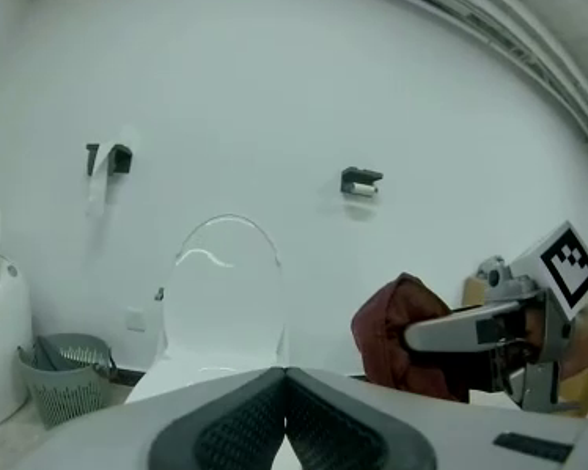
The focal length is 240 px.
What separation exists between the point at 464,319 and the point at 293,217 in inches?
36.09

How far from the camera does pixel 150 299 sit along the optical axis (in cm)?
92.3

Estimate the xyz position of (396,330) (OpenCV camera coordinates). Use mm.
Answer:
(93, 85, 195)

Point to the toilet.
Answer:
(220,308)

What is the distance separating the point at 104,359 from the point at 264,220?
2.816 feet

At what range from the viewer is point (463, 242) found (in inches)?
50.44

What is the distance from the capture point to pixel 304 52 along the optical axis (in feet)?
3.54

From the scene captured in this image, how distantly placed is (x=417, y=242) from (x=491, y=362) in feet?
3.73

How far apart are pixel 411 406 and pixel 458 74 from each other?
203.4 centimetres

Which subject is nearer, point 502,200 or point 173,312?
point 173,312

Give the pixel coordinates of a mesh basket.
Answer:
(77,376)

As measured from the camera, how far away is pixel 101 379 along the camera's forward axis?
0.60 m

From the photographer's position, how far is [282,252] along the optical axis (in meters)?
1.05

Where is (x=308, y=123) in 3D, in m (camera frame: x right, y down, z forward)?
(0.073, -0.527, 1.079)

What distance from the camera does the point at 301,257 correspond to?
106.9 cm

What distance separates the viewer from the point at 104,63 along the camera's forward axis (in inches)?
34.01

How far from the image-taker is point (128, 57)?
0.89m

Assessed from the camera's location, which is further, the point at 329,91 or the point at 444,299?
the point at 444,299

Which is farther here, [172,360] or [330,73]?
[330,73]
